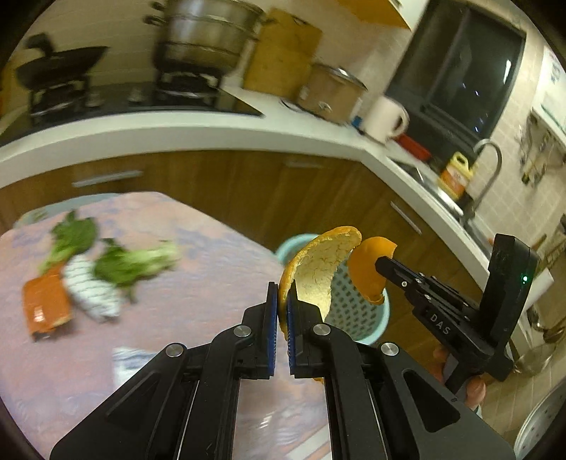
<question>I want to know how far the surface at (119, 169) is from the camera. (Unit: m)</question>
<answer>0.301 meters</answer>
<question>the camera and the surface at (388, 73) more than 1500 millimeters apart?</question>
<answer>no</answer>
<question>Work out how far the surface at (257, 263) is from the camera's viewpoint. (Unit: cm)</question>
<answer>31.1 centimeters</answer>
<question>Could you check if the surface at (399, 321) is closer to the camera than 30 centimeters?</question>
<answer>no</answer>
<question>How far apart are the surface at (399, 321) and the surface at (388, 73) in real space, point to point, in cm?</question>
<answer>133.9 centimeters</answer>
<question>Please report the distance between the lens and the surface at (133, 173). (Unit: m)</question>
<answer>0.323 meters</answer>
